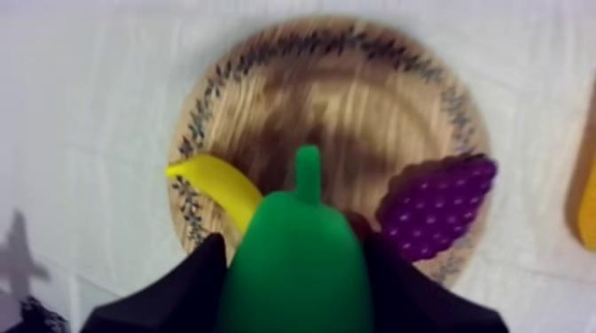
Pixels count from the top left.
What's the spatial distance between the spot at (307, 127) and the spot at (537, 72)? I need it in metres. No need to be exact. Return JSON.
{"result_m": 0.24}
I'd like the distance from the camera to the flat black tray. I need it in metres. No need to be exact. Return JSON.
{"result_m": null}
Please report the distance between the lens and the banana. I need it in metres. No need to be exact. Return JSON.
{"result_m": 0.29}
